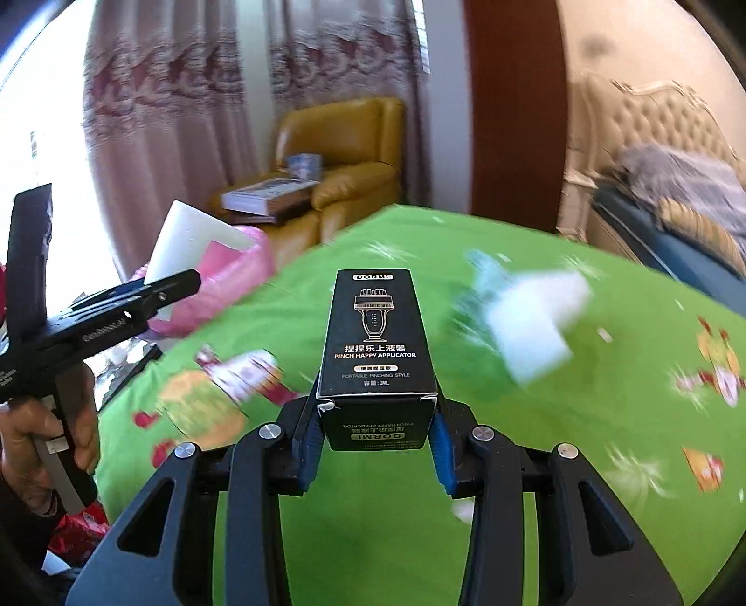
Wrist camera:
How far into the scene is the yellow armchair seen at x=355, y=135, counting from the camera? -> about 139.1 centimetres
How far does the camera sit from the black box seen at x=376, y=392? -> about 8.7 centimetres
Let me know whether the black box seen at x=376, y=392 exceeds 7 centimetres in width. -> no
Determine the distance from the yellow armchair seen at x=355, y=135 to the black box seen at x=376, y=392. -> about 163.5 centimetres
